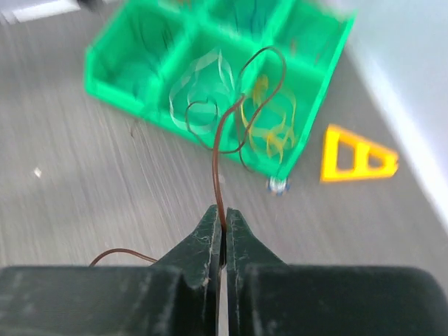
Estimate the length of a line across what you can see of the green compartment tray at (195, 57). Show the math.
Actual size ≈ 36.4 cm
Edge pixels: (112, 18), (322, 101)
Apparent size = sqrt((322 - 112)^2 + (101 - 18)^2) = 226 px
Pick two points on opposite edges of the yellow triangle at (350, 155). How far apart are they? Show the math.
Actual size ≈ 12.9 cm
Edge pixels: (323, 153), (397, 159)
Apparent size = sqrt((397 - 323)^2 + (159 - 153)^2) = 74 px
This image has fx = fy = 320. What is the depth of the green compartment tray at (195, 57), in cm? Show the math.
Depth = focal length * actual size / apparent size = 320 * 36.4 / 226 = 51.5 cm
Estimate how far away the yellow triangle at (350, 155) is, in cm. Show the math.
Depth = focal length * actual size / apparent size = 320 * 12.9 / 74 = 55.8 cm
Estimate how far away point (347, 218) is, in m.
0.52
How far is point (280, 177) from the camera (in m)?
0.50
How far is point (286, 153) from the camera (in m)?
0.52
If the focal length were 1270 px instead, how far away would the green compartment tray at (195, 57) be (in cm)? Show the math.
Depth = focal length * actual size / apparent size = 1270 * 36.4 / 226 = 204.5 cm
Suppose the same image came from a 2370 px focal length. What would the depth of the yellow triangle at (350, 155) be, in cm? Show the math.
Depth = focal length * actual size / apparent size = 2370 * 12.9 / 74 = 413.1 cm
